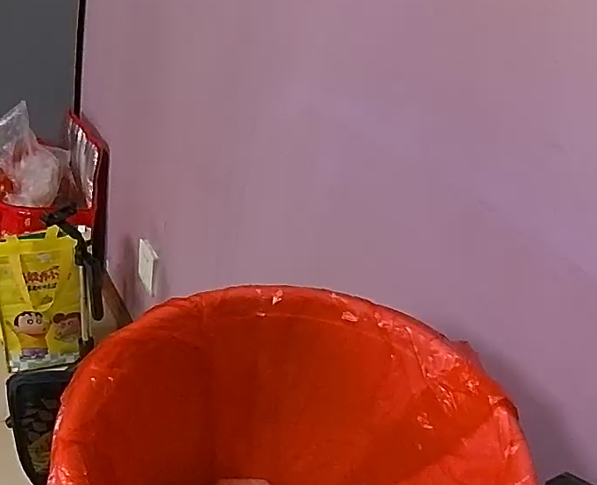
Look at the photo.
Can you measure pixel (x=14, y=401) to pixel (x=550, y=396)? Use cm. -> Roughly 42.9 centimetres
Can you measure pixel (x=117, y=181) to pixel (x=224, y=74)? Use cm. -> Roughly 58.6 centimetres
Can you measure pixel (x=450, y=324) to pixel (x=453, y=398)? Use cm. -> Roughly 9.9 centimetres
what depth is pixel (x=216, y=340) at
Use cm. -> Roughly 34.7 centimetres
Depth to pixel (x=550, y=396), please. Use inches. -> Roughly 13.2 inches
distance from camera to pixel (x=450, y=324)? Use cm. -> Roughly 41.6 centimetres
